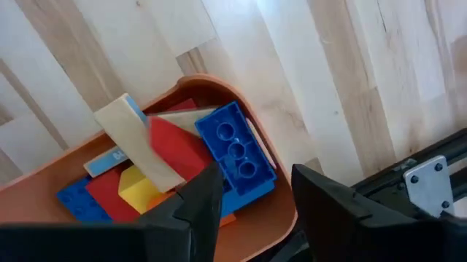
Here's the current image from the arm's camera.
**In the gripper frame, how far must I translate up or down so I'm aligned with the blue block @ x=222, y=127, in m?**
0.002 m up

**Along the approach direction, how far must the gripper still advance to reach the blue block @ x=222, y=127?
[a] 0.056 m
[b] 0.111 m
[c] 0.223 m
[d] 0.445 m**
a

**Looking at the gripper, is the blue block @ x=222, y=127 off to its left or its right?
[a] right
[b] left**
b

